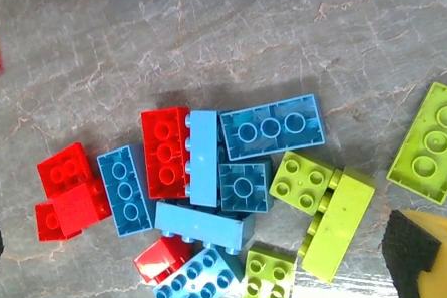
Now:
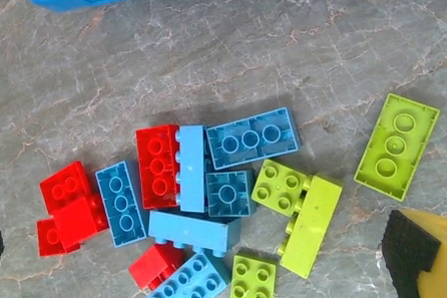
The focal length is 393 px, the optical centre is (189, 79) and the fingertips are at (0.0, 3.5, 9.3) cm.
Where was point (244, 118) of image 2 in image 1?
[263, 104]
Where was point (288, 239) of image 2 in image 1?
[310, 240]
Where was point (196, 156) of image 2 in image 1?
[209, 144]
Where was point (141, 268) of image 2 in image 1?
[147, 261]
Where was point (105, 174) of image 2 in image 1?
[108, 158]
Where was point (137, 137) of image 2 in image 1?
[143, 120]
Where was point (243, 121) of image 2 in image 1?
[262, 108]
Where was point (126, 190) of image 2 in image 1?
[131, 176]
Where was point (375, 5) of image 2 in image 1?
out of view
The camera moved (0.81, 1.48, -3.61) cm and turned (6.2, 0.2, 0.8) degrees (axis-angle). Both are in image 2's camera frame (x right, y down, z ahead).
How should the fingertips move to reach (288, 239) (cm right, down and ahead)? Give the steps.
Same point in image 1: (310, 240)
Lens distortion: small
Without the rotation = (310, 240) rotated by (-6.2, -0.2, -0.8) degrees = (317, 290)
Disparity in y = 290 - 239 = 51 px
Pixels from centre = 290 - 79 = 211 px
Depth = (focal length · move down - pixels from centre · move ahead) / disparity = (393 · 1.48 - 211 · (-3.61)) / 51 = (581.64 - (-761.71)) / 51 = 1343.35 / 51 = 26.3 cm
Right of the camera = (x - centre x) · depth / focal length = (288 - 189) · 26.3 / 393 = 6.6 cm
Down from the camera = (y - centre y) · depth / focal length = (239 - 79) · 26.3 / 393 = 10.7 cm
Offset = (right, down, depth) - fingertips = (6.6, 10.7, 26.3) - (0.0, 3.5, 9.3) = (6.6, 7.2, 17.0) cm
Would the fingertips close on that exact spot? no
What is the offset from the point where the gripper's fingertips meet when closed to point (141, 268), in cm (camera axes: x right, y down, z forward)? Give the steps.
Same point in image 1: (147, 261)
Lens distortion: small
Without the rotation = (147, 261) rotated by (-6.2, -0.2, -0.8) degrees = (146, 316)
Disparity in y = 316 - 268 = 48 px
Pixels from centre = 316 - 79 = 237 px
Depth = (focal length · move down - pixels from centre · move ahead) / disparity = (393 · 1.48 - 237 · (-3.61)) / 48 = (581.64 - (-855.57)) / 48 = 1437.21 / 48 = 29.9 cm
Right of the camera = (x - centre x) · depth / focal length = (141 - 189) · 29.9 / 393 = -3.7 cm
Down from the camera = (y - centre y) · depth / focal length = (268 - 79) · 29.9 / 393 = 14.4 cm
Offset = (right, down, depth) - fingertips = (-3.7, 14.4, 29.9) - (0.0, 3.5, 9.3) = (-3.7, 10.9, 20.6) cm
Would the fingertips close on that exact spot? no
